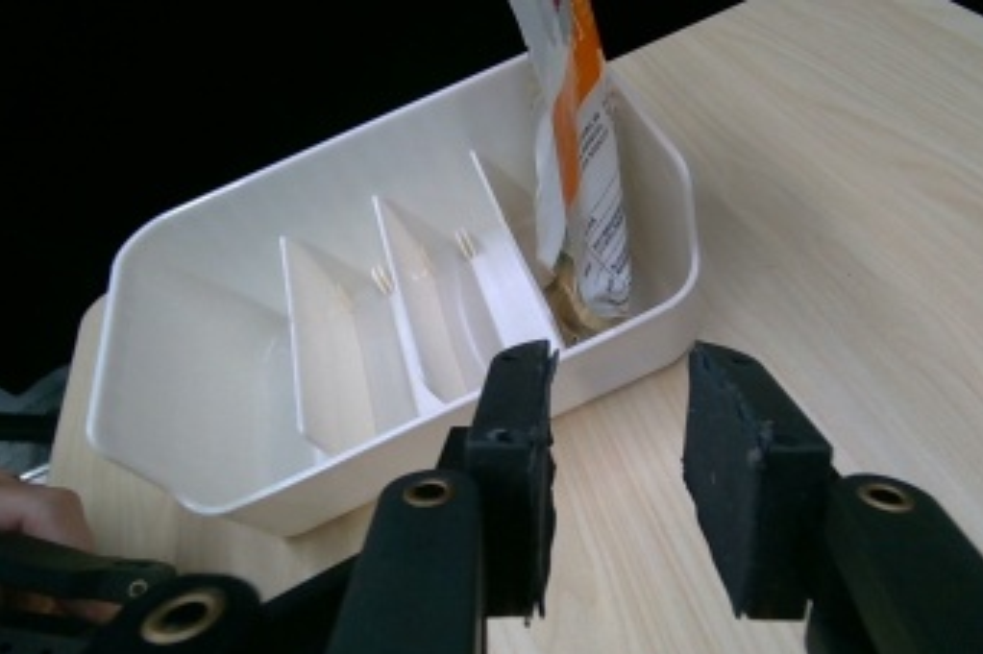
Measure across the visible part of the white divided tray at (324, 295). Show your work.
Actual span ~ 23.2 cm
Edge pixels: (89, 437), (683, 170)
Span in the image = sqrt((683 - 89)**2 + (437 - 170)**2) = 651 px
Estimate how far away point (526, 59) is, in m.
0.294
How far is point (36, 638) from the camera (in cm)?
17.7
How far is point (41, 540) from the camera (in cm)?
19.6
